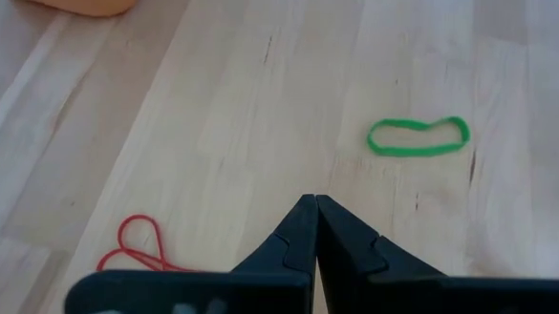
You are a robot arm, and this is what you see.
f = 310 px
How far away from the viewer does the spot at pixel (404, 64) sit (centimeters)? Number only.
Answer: 24.4
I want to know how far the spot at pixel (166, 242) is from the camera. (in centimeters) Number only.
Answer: 18.5
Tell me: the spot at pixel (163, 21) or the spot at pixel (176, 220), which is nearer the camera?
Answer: spot at pixel (176, 220)
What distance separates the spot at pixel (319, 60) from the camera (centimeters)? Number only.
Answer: 23.9
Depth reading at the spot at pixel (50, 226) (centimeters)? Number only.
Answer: 18.3
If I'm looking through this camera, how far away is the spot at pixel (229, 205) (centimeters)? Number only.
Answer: 19.5
